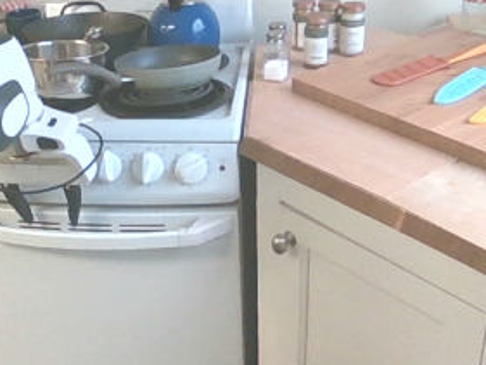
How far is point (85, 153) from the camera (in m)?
1.02
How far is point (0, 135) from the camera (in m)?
0.88
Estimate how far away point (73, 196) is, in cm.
106.8
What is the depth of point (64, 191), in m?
1.07
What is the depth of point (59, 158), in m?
1.02
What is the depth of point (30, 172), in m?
1.05
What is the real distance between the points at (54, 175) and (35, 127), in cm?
9.5
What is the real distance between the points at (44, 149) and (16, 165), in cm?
7.7
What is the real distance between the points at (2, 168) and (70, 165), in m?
0.12
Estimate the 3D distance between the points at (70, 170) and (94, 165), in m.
0.04
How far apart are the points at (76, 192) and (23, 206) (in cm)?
10.1
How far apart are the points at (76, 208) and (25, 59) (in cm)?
27.2
